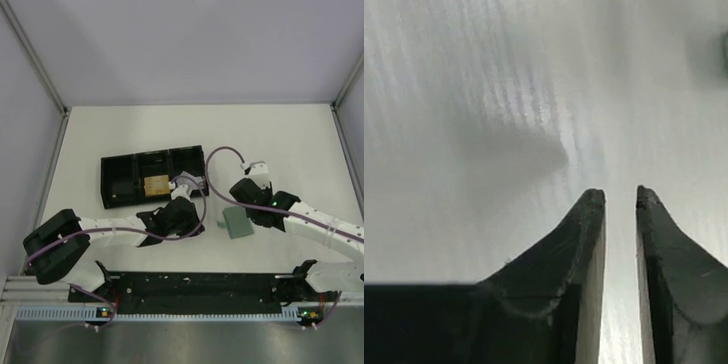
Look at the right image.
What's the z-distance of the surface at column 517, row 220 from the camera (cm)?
16.6 cm, roughly.
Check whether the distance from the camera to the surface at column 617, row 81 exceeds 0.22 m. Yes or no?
No.
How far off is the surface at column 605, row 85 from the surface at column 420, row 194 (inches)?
About 2.6 in apart.
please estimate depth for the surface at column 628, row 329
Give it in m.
Maybe 0.202 m.
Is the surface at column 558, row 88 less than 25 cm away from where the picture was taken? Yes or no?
Yes.
